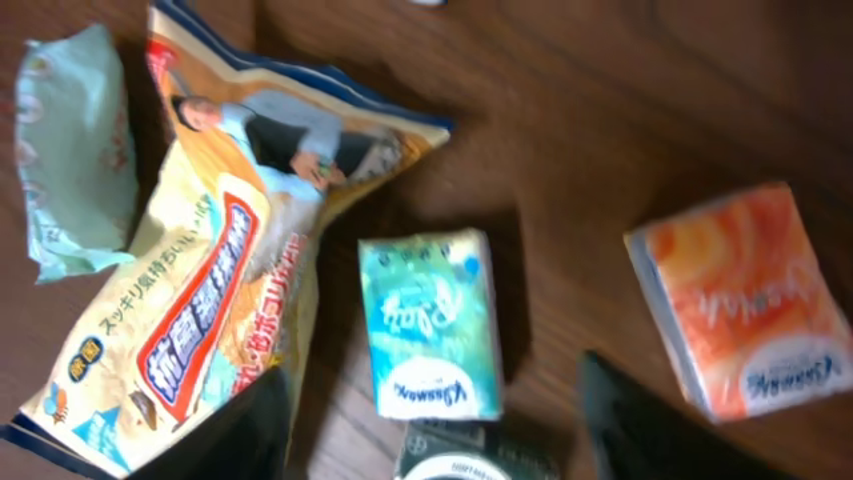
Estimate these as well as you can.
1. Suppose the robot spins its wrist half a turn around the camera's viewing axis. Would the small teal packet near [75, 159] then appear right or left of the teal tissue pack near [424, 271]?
right
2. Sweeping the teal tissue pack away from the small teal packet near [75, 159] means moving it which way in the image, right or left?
right
